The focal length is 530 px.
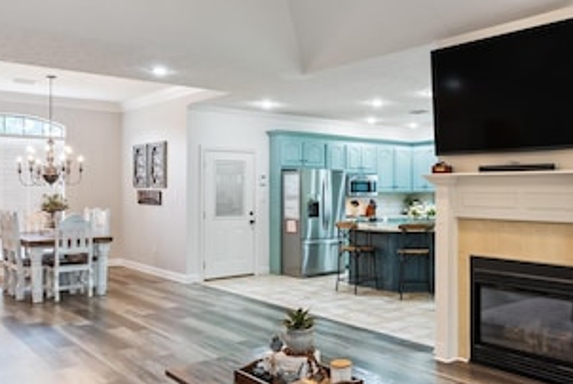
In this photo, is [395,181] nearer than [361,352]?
No

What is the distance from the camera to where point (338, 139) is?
9686 mm

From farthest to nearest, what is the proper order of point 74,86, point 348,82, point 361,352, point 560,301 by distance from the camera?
1. point 74,86
2. point 348,82
3. point 361,352
4. point 560,301

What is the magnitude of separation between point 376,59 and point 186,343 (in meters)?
3.17

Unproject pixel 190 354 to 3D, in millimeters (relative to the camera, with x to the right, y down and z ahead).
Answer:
(-777, 1389, 4751)

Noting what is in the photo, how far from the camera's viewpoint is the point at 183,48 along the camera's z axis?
510cm

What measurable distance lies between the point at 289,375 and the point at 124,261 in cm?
794

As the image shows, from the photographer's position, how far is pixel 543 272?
3701 mm

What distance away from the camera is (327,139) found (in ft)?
31.3

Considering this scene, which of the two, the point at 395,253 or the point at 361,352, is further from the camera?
the point at 395,253

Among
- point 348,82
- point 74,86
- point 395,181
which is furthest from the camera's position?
point 395,181

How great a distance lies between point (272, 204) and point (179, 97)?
2.23 m

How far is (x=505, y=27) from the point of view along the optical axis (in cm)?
387

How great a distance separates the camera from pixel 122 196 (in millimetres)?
10082

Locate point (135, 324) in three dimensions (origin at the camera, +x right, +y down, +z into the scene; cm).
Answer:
(-151, 137, 587)

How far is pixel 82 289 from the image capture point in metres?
7.69

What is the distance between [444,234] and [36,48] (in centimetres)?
381

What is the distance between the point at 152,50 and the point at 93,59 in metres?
0.61

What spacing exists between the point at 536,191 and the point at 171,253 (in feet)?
20.1

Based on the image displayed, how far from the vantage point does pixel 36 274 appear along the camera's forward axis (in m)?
7.21

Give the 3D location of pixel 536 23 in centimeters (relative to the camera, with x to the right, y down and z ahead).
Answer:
(185, -124, 366)

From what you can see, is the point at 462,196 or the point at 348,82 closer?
the point at 462,196

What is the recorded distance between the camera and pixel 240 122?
8.67m
